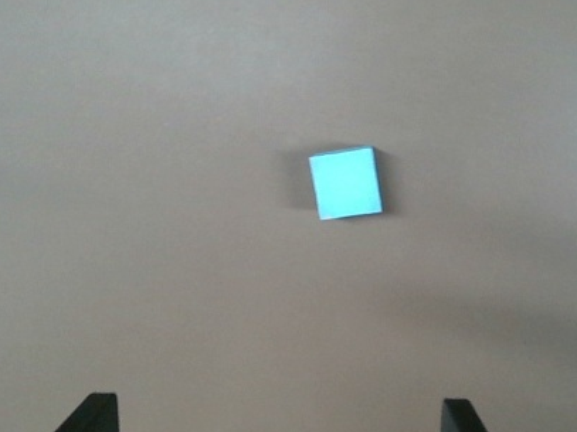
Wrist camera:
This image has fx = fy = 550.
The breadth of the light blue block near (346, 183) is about 0.06 m.
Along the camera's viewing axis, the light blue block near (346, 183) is 0.51 m out.
